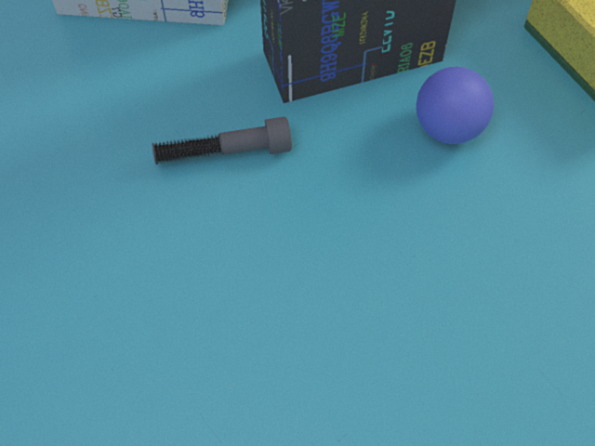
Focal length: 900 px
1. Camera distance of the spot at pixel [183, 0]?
approximately 499 mm
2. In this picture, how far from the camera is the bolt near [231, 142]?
approximately 462 mm
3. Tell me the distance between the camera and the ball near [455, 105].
approximately 445 mm
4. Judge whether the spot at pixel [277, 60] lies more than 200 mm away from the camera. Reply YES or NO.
YES
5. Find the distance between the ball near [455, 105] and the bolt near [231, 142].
approximately 115 mm
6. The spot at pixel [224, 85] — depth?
approximately 496 mm
